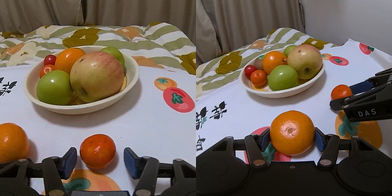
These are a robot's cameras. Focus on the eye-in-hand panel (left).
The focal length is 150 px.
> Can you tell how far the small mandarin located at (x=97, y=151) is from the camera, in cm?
14.0 cm
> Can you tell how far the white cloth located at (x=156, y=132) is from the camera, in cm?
18.4 cm
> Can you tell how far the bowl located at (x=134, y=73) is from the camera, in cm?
22.8 cm
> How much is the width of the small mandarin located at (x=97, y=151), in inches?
1.5 in
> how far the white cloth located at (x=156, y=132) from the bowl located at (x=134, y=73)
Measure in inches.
4.1 in
